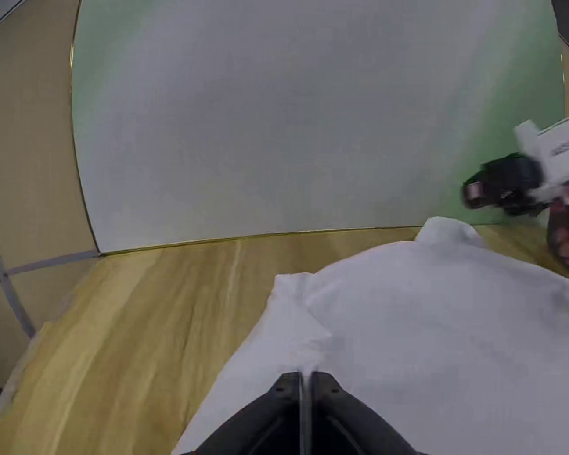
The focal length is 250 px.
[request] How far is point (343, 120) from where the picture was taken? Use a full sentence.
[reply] Point (343, 120) sits 365 millimetres from the camera.
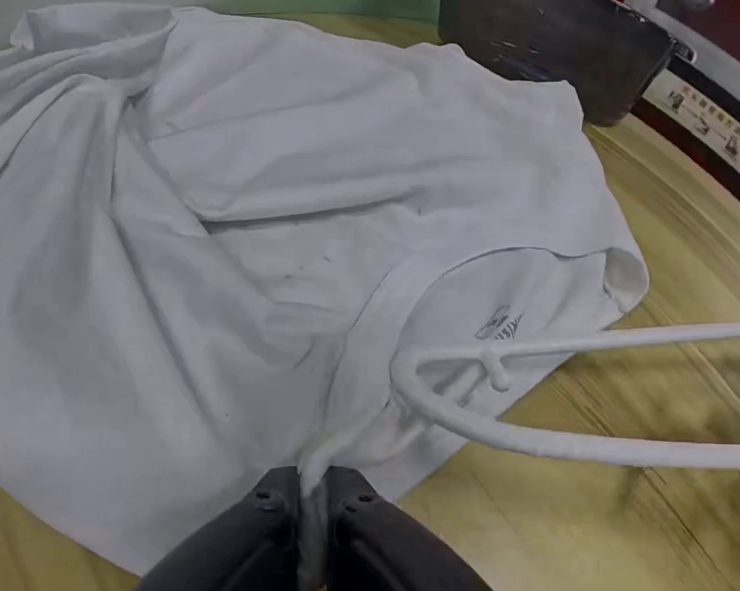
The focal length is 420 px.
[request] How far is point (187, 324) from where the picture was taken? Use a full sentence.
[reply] Point (187, 324) sits 138 millimetres from the camera.
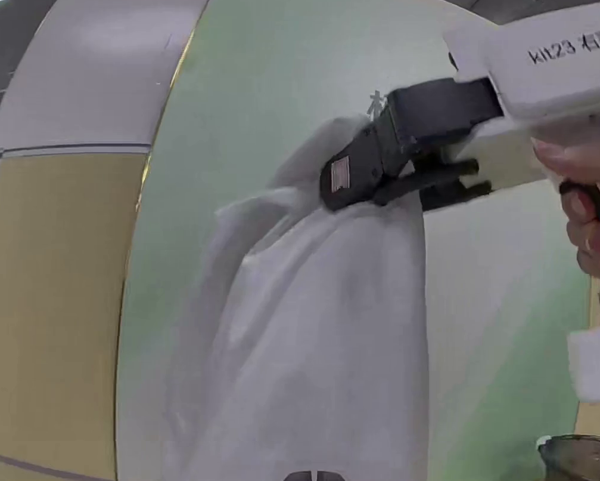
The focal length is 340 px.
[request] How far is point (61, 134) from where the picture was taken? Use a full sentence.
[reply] Point (61, 134) sits 611 millimetres from the camera.
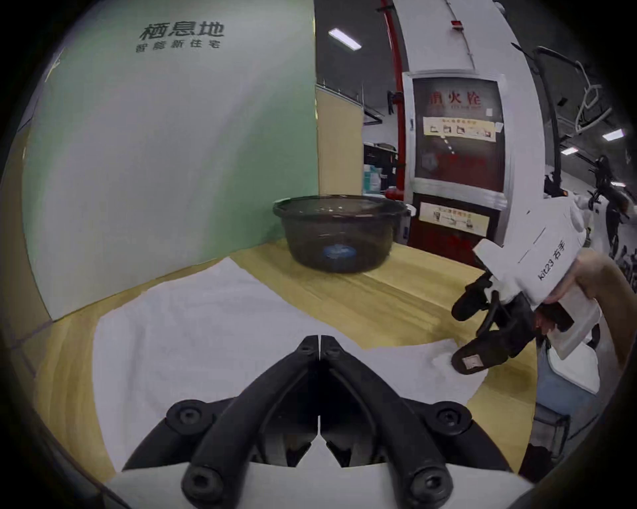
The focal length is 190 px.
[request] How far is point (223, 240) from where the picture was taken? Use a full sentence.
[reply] Point (223, 240) sits 552 millimetres from the camera.
